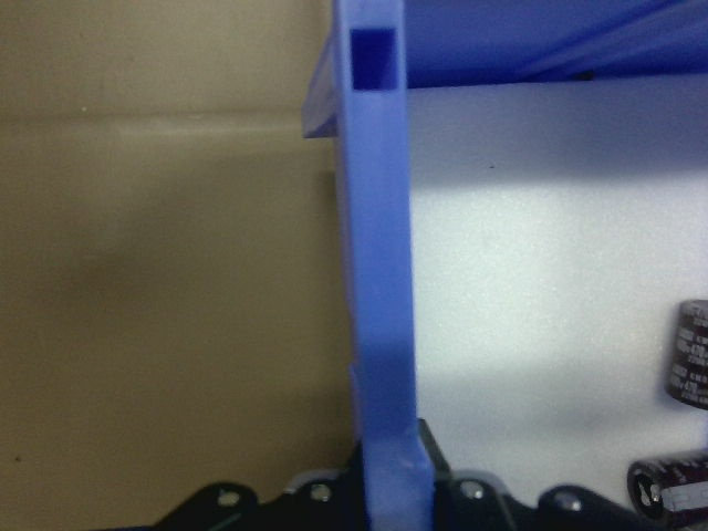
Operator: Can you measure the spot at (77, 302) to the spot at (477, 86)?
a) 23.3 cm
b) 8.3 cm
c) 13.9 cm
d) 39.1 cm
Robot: a
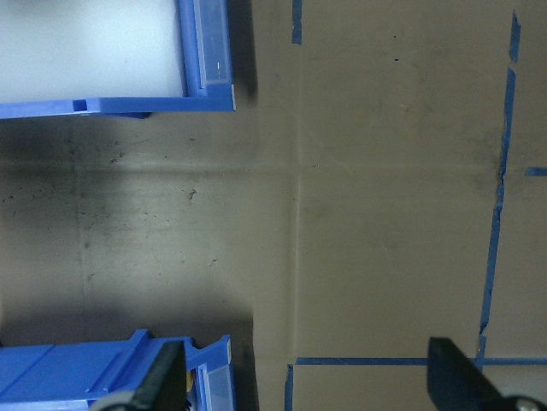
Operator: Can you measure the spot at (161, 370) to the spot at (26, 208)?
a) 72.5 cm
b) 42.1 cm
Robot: b
